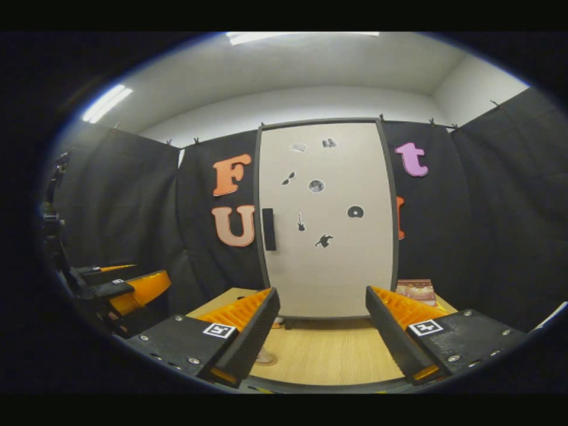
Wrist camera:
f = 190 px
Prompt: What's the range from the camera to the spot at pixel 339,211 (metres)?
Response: 0.489 m

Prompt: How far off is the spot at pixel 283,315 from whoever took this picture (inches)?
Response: 21.8 in

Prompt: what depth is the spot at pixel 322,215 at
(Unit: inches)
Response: 19.8 in

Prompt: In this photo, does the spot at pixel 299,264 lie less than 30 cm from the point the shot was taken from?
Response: no

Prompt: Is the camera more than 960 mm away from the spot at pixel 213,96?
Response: yes

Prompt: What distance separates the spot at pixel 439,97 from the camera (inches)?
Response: 50.6 in

